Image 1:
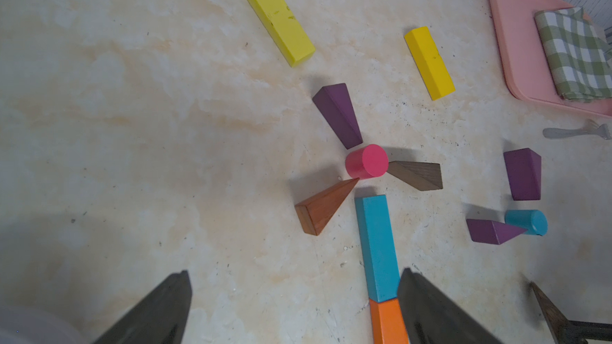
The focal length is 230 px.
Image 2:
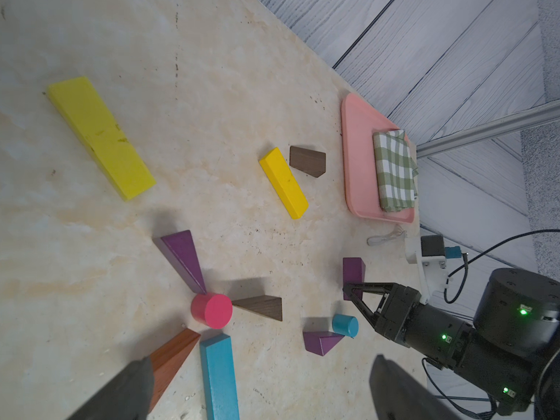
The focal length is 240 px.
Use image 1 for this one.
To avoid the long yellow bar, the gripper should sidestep left.
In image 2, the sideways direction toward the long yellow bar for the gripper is left.
